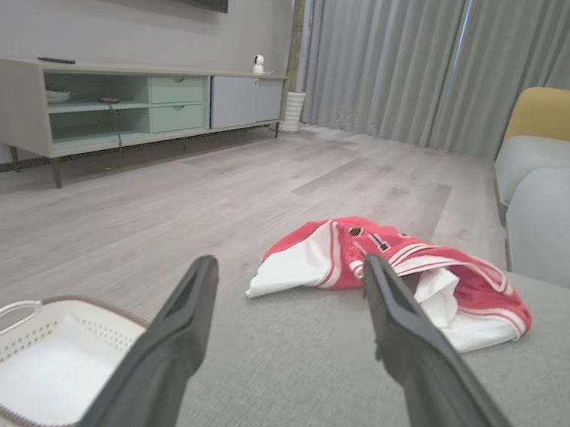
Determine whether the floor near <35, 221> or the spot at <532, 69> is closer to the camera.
floor near <35, 221>
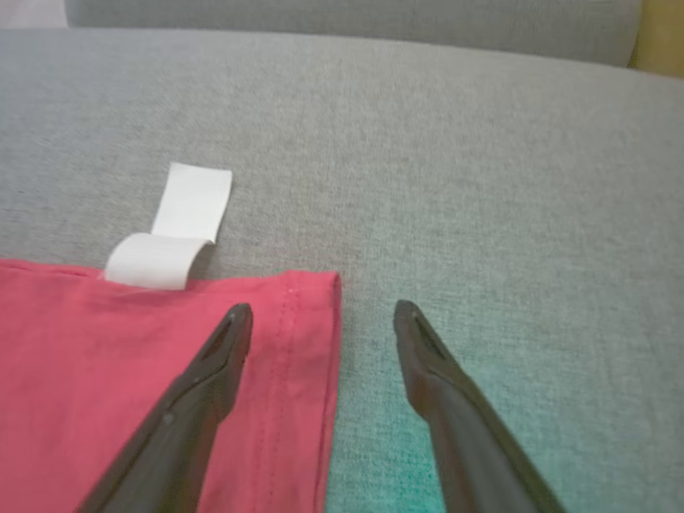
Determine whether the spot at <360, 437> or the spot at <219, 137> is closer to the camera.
spot at <360, 437>
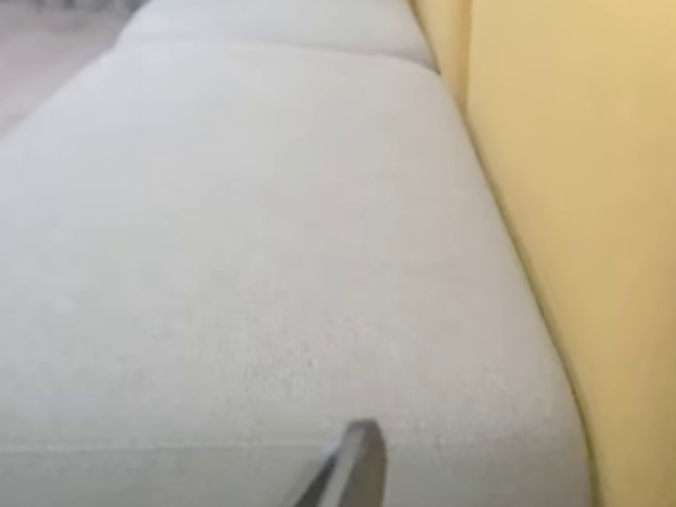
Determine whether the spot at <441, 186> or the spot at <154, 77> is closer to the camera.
spot at <441, 186>
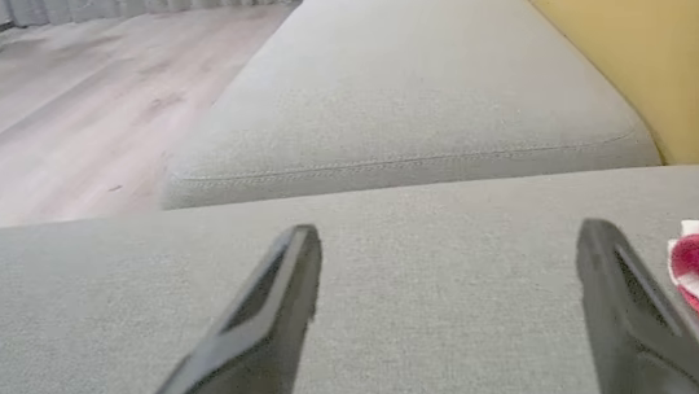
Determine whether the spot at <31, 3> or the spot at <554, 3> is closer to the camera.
spot at <554, 3>
